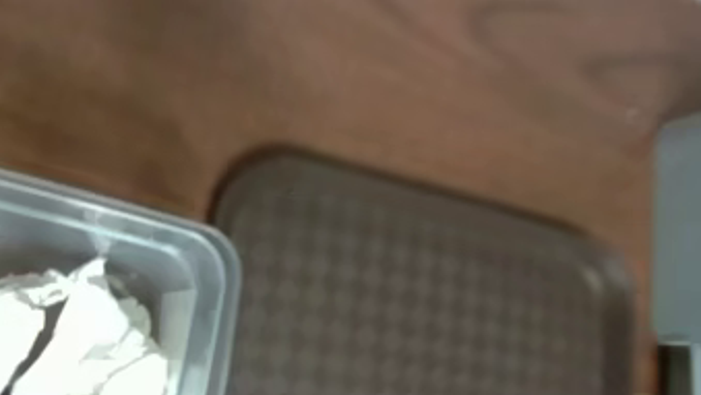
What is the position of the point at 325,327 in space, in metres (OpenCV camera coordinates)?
(-0.015, 0.075, 0.385)

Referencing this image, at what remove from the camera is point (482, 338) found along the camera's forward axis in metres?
0.437

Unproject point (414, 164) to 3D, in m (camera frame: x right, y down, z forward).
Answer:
(0.038, -0.020, 0.441)

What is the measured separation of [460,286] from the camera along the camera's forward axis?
437mm

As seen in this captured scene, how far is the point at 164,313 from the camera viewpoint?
0.301m

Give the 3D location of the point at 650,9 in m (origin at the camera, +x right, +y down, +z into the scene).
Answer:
(0.231, -0.147, 0.585)

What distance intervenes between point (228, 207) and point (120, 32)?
0.115 m

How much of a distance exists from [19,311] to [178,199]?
0.116m

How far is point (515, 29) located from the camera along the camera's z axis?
50.9cm

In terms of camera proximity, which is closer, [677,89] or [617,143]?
[617,143]

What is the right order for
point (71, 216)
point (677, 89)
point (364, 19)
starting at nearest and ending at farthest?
point (71, 216), point (364, 19), point (677, 89)

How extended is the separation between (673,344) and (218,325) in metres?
0.364

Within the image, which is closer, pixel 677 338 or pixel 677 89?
pixel 677 338

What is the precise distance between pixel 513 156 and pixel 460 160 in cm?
4.5

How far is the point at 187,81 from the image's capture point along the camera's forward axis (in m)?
0.376

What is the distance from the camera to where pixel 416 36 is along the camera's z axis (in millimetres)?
463

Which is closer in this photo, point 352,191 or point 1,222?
point 1,222

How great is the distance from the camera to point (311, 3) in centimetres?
42.8

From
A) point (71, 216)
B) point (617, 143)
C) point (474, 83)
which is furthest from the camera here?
point (617, 143)

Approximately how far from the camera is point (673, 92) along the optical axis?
0.579 metres

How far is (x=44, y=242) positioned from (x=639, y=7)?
0.490 m

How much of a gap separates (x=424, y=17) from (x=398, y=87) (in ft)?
0.190

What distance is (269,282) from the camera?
1.226ft
